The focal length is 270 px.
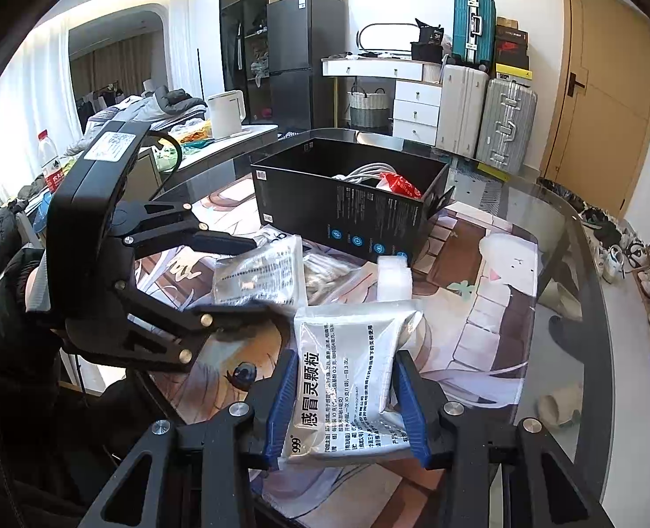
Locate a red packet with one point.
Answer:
[399, 184]

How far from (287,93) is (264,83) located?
0.41 meters

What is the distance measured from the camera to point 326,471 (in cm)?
11.8

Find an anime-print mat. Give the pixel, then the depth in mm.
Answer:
(487, 304), 206 mm

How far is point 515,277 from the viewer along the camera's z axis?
230mm

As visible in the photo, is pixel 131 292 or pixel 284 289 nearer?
pixel 131 292

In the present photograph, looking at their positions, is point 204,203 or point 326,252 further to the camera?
point 204,203

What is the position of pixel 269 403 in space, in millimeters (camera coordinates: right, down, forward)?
(-18, 44, 77)

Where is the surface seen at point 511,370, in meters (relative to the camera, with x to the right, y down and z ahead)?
(0.138, 0.076, 0.155)

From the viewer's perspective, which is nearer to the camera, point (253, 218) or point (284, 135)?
point (253, 218)

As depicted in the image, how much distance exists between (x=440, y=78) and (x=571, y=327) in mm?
1747

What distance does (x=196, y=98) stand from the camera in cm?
168.1

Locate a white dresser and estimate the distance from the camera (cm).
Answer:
(412, 105), 167.0 cm

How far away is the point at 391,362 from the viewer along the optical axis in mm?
104

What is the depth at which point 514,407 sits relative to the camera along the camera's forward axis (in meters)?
0.13

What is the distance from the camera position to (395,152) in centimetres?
28.8

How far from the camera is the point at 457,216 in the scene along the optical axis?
31.8 cm

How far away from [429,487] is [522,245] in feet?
0.97

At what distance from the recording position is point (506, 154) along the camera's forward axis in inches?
55.75

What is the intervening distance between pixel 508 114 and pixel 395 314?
6.220ft
